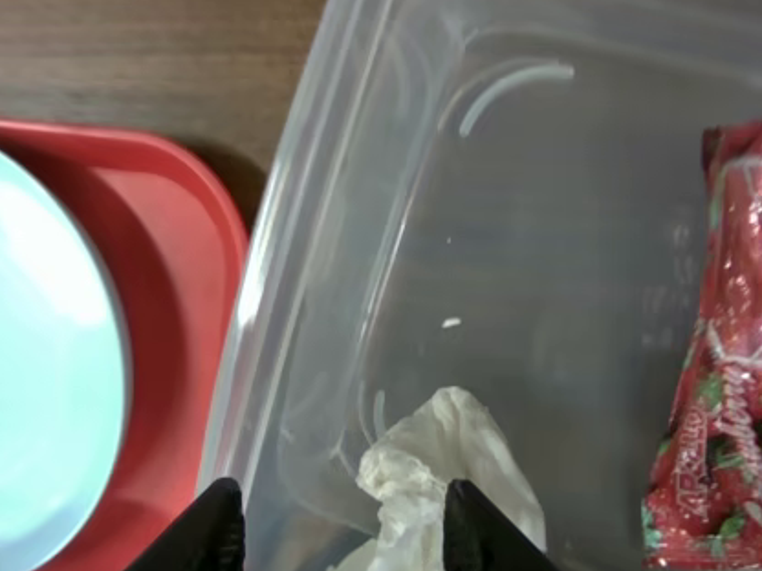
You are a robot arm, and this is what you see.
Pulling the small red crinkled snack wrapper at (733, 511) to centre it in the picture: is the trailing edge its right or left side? right
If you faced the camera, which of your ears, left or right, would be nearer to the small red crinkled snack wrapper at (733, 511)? left
